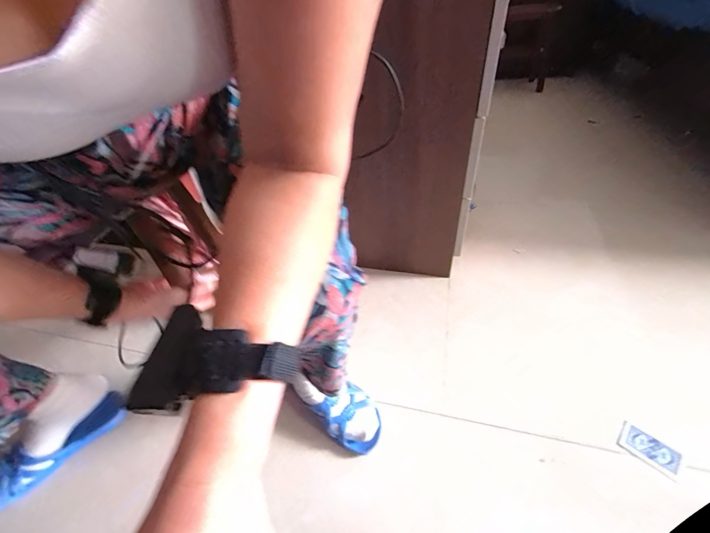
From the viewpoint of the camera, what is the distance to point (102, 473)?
0.602 meters

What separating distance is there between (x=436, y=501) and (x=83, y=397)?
69.6 centimetres

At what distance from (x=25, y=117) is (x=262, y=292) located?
15.1 cm

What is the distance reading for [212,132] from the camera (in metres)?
0.340

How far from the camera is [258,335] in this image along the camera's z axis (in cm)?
19.4

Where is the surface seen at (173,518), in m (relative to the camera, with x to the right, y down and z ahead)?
(-0.093, 0.129, 0.162)

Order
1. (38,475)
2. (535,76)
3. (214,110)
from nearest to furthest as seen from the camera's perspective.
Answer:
1. (214,110)
2. (38,475)
3. (535,76)

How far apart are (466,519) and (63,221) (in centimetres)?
72.2

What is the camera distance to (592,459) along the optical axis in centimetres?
55.6

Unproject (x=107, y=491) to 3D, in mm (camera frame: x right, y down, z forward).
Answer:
(-453, 411, 580)

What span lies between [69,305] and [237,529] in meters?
0.343

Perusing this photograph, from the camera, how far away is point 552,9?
161.8 cm

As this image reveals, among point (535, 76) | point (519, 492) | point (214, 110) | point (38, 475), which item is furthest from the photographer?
point (535, 76)

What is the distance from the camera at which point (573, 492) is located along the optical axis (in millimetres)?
529

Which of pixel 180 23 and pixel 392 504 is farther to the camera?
pixel 392 504

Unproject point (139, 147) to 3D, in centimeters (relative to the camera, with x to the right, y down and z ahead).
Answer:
(-21.6, -12.0, 31.8)

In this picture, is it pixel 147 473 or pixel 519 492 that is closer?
pixel 519 492

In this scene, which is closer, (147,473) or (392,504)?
(392,504)

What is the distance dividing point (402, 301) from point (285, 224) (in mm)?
683

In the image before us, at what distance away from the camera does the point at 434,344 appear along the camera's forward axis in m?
0.755

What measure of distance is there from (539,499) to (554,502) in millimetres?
23

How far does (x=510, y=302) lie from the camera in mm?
864

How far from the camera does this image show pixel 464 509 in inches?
20.75
